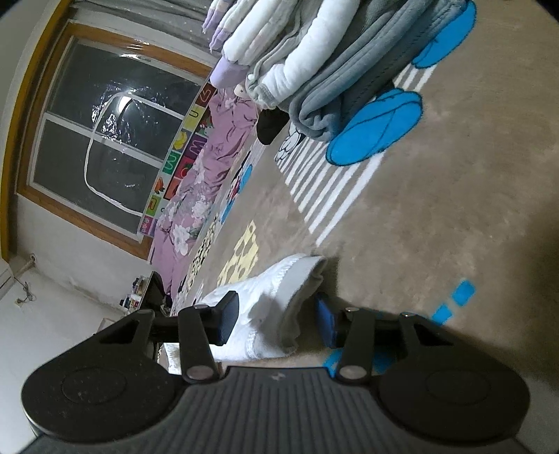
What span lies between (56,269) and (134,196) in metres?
1.285

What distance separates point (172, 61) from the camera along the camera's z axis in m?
1.358

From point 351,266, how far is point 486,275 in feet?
0.241

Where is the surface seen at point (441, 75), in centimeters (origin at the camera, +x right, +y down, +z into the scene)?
(9.7, -9.5, 10.9)

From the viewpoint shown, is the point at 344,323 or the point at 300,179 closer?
the point at 344,323

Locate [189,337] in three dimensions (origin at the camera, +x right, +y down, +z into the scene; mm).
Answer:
(-26, 31, 72)

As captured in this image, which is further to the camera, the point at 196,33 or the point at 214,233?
the point at 196,33

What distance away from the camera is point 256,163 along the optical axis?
591 mm

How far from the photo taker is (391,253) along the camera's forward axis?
0.354ft

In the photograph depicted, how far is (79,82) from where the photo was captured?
1.270 metres

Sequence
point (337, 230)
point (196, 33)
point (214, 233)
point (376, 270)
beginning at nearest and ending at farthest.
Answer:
point (376, 270)
point (337, 230)
point (214, 233)
point (196, 33)

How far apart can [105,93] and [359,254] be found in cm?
204.3

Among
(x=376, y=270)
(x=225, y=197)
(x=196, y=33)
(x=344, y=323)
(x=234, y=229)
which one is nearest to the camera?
(x=344, y=323)

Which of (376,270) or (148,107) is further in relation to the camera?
(148,107)

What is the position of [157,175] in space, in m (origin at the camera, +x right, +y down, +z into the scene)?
(-0.848, -0.431, 1.677)

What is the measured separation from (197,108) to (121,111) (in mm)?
579

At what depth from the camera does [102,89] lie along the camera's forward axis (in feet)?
4.392

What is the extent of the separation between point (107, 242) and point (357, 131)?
87.03 inches

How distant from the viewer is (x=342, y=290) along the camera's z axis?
128 mm

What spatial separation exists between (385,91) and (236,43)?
0.445ft

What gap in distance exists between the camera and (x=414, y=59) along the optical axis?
0.140 metres

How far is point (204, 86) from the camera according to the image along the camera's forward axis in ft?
4.652

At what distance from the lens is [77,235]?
5.787ft
